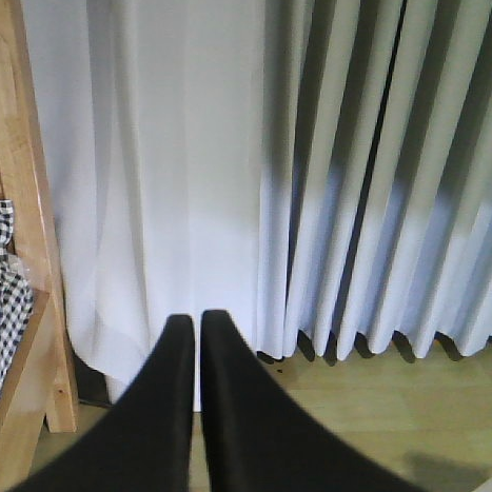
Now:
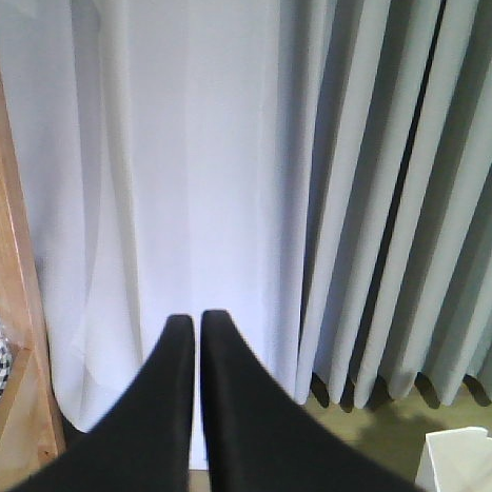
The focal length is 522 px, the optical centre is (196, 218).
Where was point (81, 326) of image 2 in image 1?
[92, 275]
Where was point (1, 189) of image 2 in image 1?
[27, 147]
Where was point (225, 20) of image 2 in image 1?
[220, 4]
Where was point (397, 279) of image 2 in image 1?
[373, 240]
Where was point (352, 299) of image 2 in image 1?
[333, 260]
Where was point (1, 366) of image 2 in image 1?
[26, 301]
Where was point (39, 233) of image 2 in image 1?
[56, 192]
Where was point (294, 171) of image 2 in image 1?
[281, 140]
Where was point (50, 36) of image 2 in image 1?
[68, 17]
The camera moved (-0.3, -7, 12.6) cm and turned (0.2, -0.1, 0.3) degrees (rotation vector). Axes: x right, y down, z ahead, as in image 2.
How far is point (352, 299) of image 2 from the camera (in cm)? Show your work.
Match in image 1: (333, 260)
Lens distortion: small
With the camera's turn undone = (333, 260) rotated by (-0.2, 0.1, -0.3) degrees = (334, 261)
Disparity in y = 261 - 299 = -38 px
Pixels from centre = 261 - 218 = 43 px
Depth = (focal length * move down - pixels from centre * move ahead) / disparity = (522 * (-7) - 43 * 12.6) / (-38) = (-3654 - 541.8) / (-38) = -4195.8 / (-38) = 110.4 cm
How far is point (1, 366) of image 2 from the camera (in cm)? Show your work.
Match in image 1: (26, 301)
Lens distortion: small
With the camera's turn undone = (26, 301) rotated by (-0.2, 0.1, -0.3) degrees = (27, 304)
Disparity in y = 304 - 366 = -62 px
Pixels from centre = 304 - 218 = 86 px
Depth = (focal length * move down - pixels from centre * move ahead) / disparity = (522 * (-7) - 86 * 12.6) / (-62) = (-3654 - 1083.6) / (-62) = -4737.6 / (-62) = 76.4 cm
